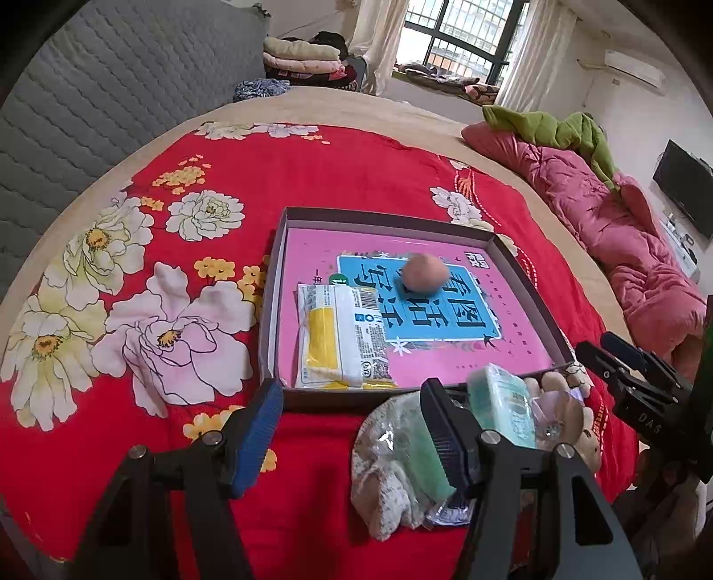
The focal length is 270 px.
Which one is more in the foreground, the spot at pixel x=267, y=165 or the spot at pixel x=469, y=359?
spot at pixel x=469, y=359
Give me the depth of the spot at pixel x=498, y=396. Report lengths in mm. Digits only.
147
If you measured from the camera, would the spot at pixel x=391, y=83 or the spot at pixel x=409, y=474 be closer?
spot at pixel x=409, y=474
Tell me: the spot at pixel x=359, y=198 or the spot at pixel x=330, y=149, which is nearer the camera?
spot at pixel x=359, y=198
what's the real distance the spot at pixel x=409, y=474 to the spot at pixel x=359, y=198
Report lengths in mm. Digits only.
363
Estimate the true distance between the spot at pixel x=267, y=165 and the spot at pixel x=469, y=359. Report lengths in mm. Digits only.
412
